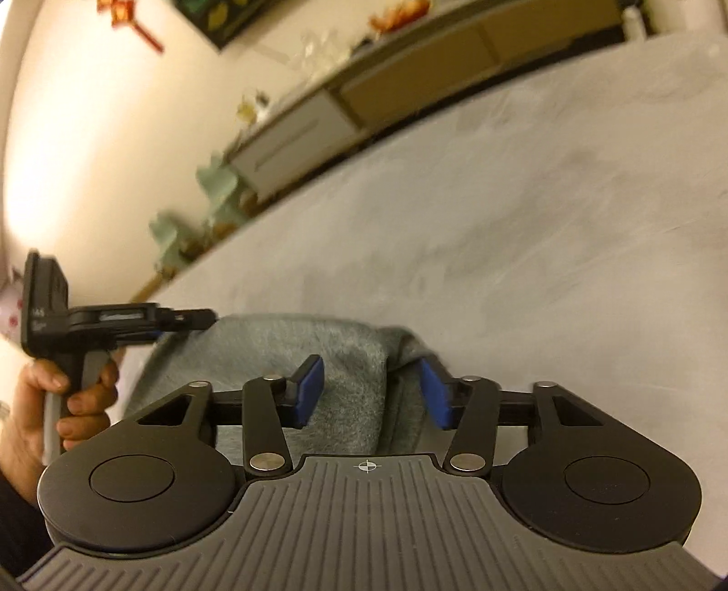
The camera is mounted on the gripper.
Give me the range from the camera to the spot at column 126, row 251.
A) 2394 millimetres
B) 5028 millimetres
A
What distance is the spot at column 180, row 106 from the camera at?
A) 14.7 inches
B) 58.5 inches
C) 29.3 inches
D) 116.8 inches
B
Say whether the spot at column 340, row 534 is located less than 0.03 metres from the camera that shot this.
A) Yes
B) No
B
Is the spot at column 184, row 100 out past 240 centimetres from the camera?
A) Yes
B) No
B
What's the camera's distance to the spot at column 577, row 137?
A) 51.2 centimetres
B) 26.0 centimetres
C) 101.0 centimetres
B
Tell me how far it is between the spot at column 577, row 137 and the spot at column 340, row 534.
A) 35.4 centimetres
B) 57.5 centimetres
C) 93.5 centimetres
A
